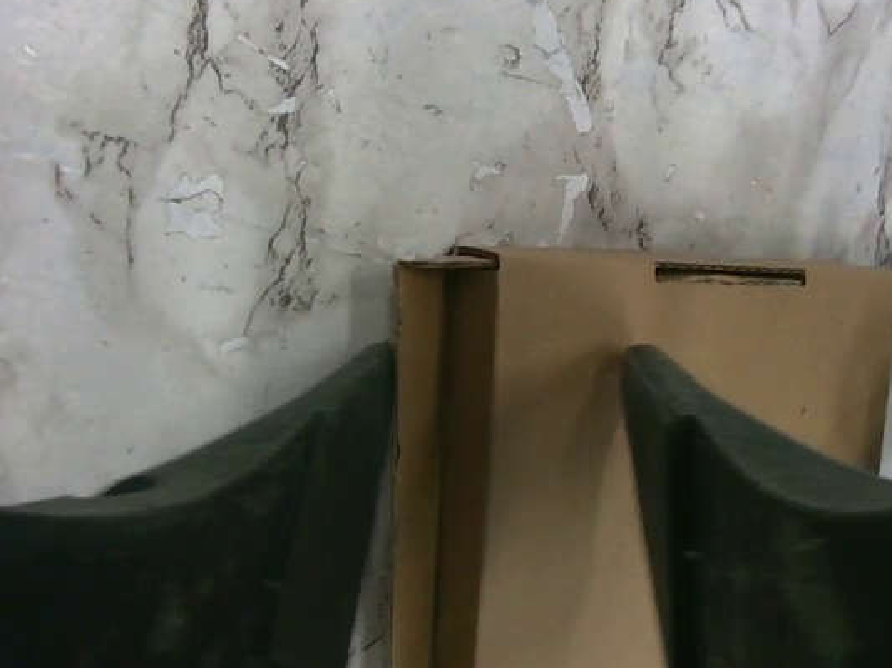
**Is the separation between the plain brown cardboard paper box at pixel x=522, y=576 and the tool tip below 8 centimeters? True or false?**
true

